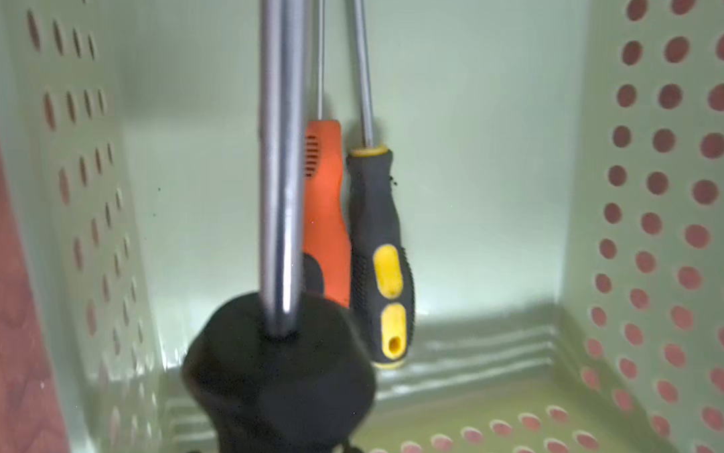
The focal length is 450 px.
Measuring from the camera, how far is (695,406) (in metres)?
0.193

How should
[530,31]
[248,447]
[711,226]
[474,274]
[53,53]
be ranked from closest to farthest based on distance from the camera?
[248,447] → [53,53] → [711,226] → [530,31] → [474,274]

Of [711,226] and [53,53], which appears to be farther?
[711,226]

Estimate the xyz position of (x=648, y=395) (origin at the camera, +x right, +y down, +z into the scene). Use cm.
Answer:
(11.1, 6.3, 20.9)

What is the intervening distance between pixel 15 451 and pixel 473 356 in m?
0.211

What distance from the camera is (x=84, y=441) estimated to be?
98mm

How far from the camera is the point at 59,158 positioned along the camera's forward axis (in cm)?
9.1

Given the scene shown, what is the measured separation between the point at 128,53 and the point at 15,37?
76 millimetres

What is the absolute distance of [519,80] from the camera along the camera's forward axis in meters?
0.204

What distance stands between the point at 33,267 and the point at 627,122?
21.0 cm

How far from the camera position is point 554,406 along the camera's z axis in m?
0.241

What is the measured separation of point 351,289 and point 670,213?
4.70 inches

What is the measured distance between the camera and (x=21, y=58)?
76 millimetres

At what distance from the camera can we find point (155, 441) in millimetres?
161

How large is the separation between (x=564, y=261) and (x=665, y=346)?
51mm

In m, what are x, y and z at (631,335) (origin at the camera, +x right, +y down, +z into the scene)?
(0.107, 0.041, 0.211)

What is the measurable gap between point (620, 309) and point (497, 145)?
8.1 centimetres

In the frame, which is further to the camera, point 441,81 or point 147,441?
point 441,81

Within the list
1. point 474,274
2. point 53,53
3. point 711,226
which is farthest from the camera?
point 474,274

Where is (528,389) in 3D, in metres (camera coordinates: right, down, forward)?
(0.080, 0.076, 0.251)

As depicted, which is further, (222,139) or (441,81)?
(441,81)

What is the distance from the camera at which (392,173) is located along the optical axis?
19.5cm

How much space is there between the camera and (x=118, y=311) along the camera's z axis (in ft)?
0.422
